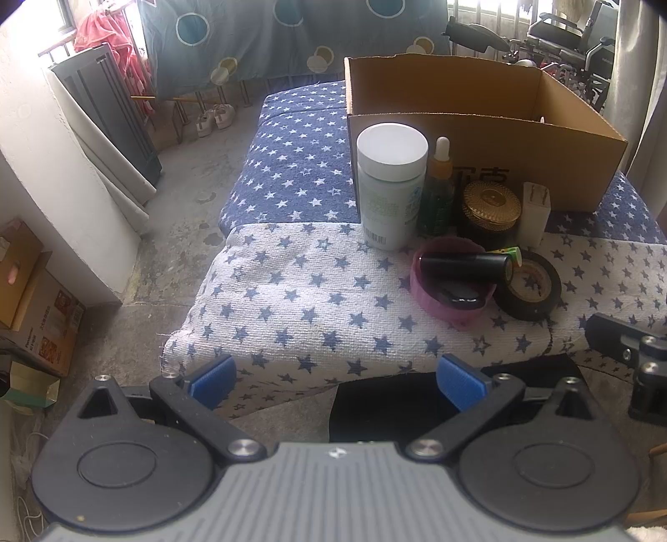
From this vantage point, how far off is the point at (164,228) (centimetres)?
112.6 centimetres.
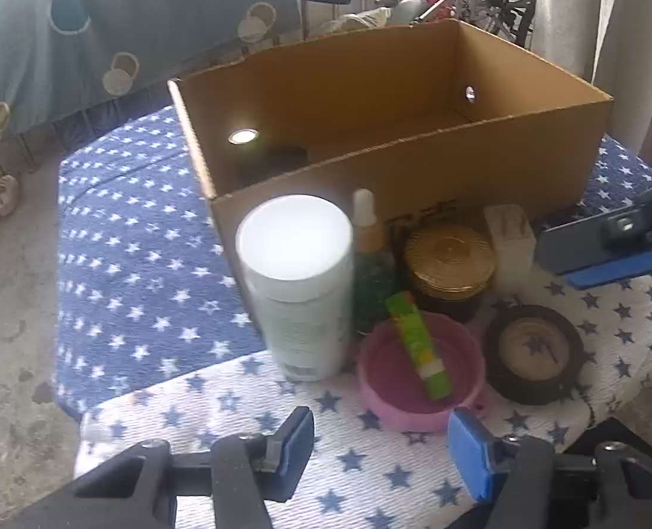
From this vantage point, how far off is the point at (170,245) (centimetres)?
37.3 centimetres.
